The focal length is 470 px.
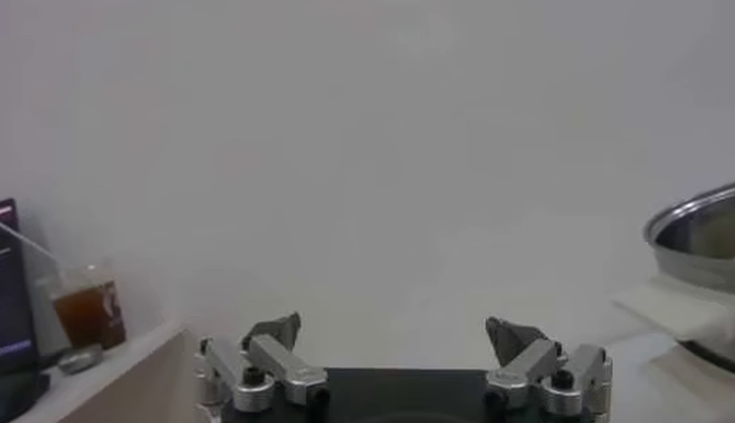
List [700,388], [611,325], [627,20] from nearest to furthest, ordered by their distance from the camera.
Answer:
[700,388] < [627,20] < [611,325]

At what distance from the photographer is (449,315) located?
2.250ft

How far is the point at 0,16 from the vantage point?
0.69m

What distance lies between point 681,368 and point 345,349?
1.542 ft

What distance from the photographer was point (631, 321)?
0.66 m

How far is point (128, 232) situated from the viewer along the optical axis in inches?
28.24

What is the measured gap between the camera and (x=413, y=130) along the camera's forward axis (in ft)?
2.16

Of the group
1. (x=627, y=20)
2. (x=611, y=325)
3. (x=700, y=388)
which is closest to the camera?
(x=700, y=388)

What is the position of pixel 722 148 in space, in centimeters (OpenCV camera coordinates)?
(48.3, -8.5, 61.9)

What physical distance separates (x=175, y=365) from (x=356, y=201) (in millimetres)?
388

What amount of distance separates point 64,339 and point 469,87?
2.283 ft

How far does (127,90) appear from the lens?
27.21 inches

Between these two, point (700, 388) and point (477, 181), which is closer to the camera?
point (700, 388)

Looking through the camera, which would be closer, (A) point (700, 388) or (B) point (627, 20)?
(A) point (700, 388)

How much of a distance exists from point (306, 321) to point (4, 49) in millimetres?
604

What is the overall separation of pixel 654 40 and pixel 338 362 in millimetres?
634

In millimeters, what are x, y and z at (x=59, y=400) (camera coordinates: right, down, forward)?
(-323, 198, 494)

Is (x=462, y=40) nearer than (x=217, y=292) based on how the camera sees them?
Yes

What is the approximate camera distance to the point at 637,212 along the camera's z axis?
0.64m

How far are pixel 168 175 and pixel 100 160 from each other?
0.356 feet

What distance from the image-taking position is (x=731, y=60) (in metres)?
0.60

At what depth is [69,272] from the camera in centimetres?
64.1

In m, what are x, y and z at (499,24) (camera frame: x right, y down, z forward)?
(0.180, -0.254, 0.632)
